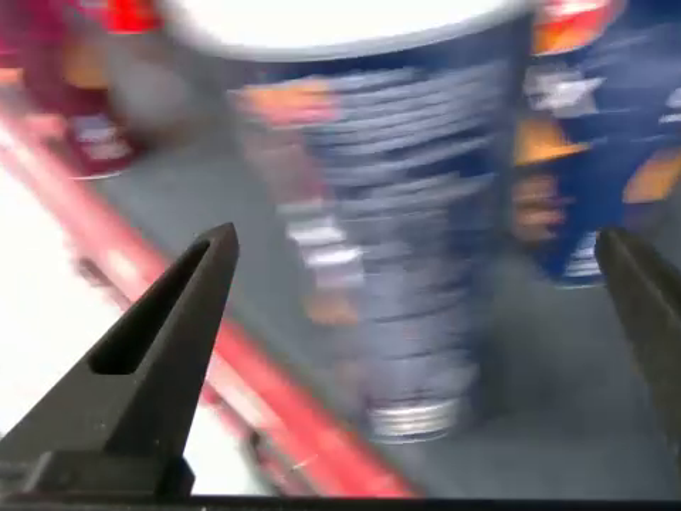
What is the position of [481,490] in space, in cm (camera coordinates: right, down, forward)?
(6.3, 10.5, 20.3)

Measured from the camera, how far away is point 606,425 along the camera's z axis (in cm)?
21.3

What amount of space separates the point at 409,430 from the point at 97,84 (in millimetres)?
324

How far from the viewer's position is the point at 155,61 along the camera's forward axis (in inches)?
20.22

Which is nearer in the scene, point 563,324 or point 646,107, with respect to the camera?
point 646,107

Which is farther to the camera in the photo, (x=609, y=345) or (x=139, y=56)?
(x=139, y=56)

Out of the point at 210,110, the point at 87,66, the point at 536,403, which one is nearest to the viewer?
the point at 536,403

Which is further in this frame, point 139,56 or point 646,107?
point 139,56

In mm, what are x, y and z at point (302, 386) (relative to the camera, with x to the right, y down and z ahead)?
(-20, 70, 251)

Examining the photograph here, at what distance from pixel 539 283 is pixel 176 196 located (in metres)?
0.27

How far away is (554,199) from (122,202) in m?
0.31

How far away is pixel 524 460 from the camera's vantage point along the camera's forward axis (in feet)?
0.69

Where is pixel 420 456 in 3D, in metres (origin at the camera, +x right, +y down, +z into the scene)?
(0.038, 0.095, 0.217)

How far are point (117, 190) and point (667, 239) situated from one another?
1.295 feet

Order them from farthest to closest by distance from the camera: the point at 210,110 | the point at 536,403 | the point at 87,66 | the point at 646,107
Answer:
1. the point at 210,110
2. the point at 87,66
3. the point at 536,403
4. the point at 646,107

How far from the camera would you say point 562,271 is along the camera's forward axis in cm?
25.6

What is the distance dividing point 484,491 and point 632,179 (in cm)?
15.7

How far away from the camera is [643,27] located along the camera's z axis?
151mm

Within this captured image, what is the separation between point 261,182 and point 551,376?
0.802 feet

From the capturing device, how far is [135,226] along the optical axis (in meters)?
0.35

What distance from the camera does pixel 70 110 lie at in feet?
1.13

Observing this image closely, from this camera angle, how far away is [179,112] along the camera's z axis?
440 millimetres

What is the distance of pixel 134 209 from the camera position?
14.12 inches
